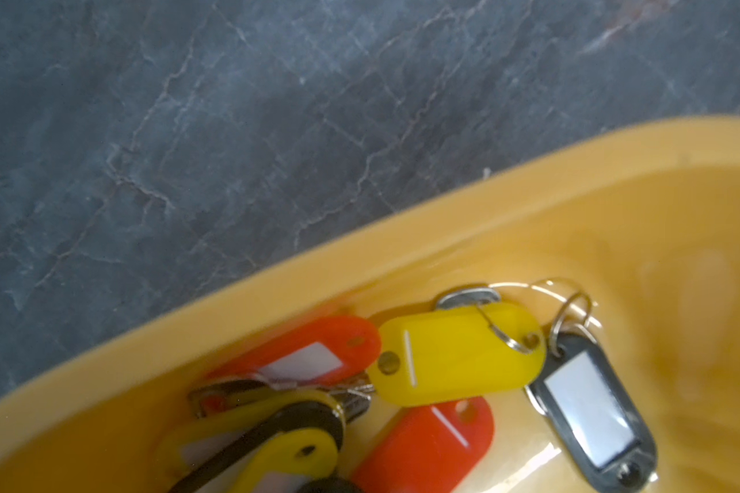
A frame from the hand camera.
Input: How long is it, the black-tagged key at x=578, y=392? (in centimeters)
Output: 4.3 centimetres
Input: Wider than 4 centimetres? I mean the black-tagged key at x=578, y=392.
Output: no
